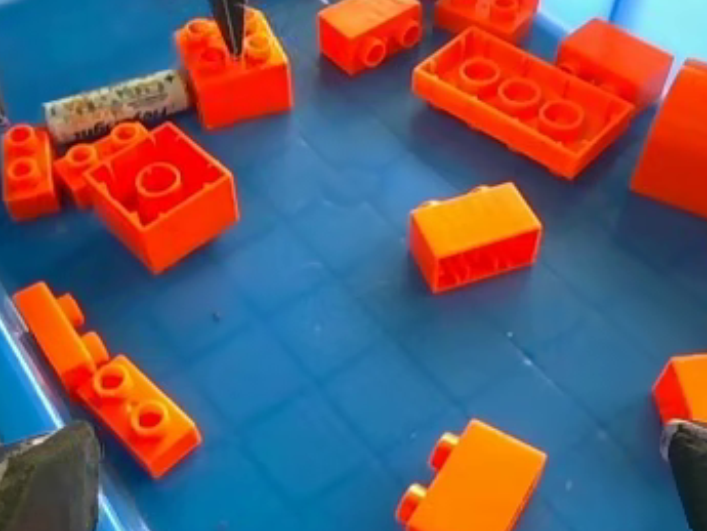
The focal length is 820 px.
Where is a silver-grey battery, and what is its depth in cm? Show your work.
Location: (82, 117)
Edges: (47, 127), (187, 88)
Size in pixels = √((187 - 47)² + (127 - 88)²) = 145 px
Physical size ≈ 4.5 cm
Depth = focal length × physical size / size in pixels = 820 × 4.5 / 145 = 25.4 cm
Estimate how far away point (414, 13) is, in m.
0.266
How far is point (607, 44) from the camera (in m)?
0.246
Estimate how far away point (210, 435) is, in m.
0.201
